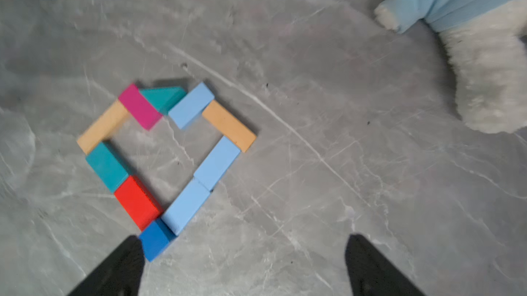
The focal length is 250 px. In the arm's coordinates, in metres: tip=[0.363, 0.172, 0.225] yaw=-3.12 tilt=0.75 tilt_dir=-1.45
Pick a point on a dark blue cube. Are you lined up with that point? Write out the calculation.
Dark blue cube: pixel (156, 239)
Where the gripper would land if lowered vertically: (251, 209)
Gap right in the picture ≈ -0.110 m
Gap up in the picture ≈ -0.031 m
Picture right, in the arm's axes = (cos(yaw), sin(yaw)) = (cos(-3.12), sin(-3.12)) = (-1.000, -0.022)
Picture up, in the arm's axes = (-sin(yaw), cos(yaw)) = (0.022, -1.000)
Move = gap right × picture right + gap up × picture up = -0.110 × (-1.000, -0.022) + (-0.031) × (0.022, -1.000) = (0.109, 0.033) m
Goal = tip + move = (0.363, 0.172) + (0.109, 0.033) = (0.472, 0.205) m
Length of the move = √(0.109² + 0.033²) = 0.114 m
Lined up (within 0.02 m)? 0.114 ≥ 0.02, so no
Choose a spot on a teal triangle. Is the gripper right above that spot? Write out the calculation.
Teal triangle: pixel (163, 96)
Where the gripper would land if lowered vertically: (251, 209)
Gap right in the picture ≈ -0.114 m
Gap up in the picture ≈ 0.129 m
Picture right, in the arm's axes = (cos(yaw), sin(yaw)) = (cos(-3.12), sin(-3.12)) = (-1.000, -0.022)
Picture up, in the arm's axes = (-sin(yaw), cos(yaw)) = (0.022, -1.000)
Move = gap right × picture right + gap up × picture up = -0.114 × (-1.000, -0.022) + 0.129 × (0.022, -1.000) = (0.117, -0.126) m
Goal = tip + move = (0.363, 0.172) + (0.117, -0.126) = (0.480, 0.046) m
Length of the move = √(0.117² + (-0.126)²) = 0.172 m
Lined up (within 0.02 m)? 0.172 ≥ 0.02, so no
